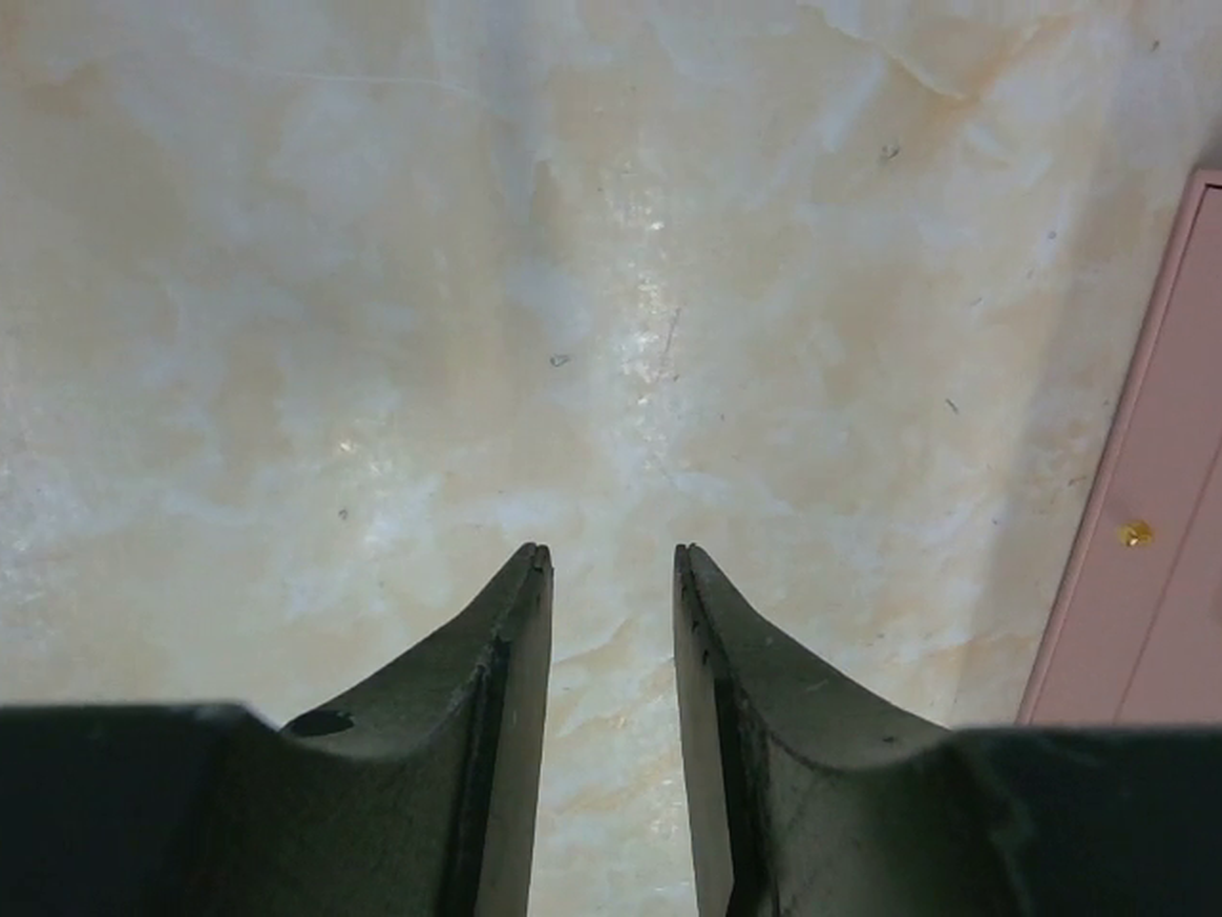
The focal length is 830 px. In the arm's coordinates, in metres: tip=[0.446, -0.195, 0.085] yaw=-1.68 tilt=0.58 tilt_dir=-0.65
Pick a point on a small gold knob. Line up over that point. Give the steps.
Small gold knob: at (1135, 533)
Going straight down, the gripper lands at: (525, 441)
Gap right in the image: about 0.203 m
Gap up in the image: about -0.051 m
Image right, in the arm's axes = (cos(yaw), sin(yaw)) = (cos(-1.68), sin(-1.68)) = (-0.109, -0.994)
Image up, in the arm's axes = (-sin(yaw), cos(yaw)) = (0.994, -0.109)
Move = gap right * image right + gap up * image up = 0.203 * (-0.109, -0.994) + (-0.051) * (0.994, -0.109) = (-0.073, -0.196) m
Goal = tip + move = (0.446, -0.195) + (-0.073, -0.196) = (0.373, -0.391) m
Length of the move = sqrt((-0.073)^2 + (-0.196)^2) = 0.209 m
Lined up to begin with (within 0.02 m)? 0.209 >= 0.02, so no
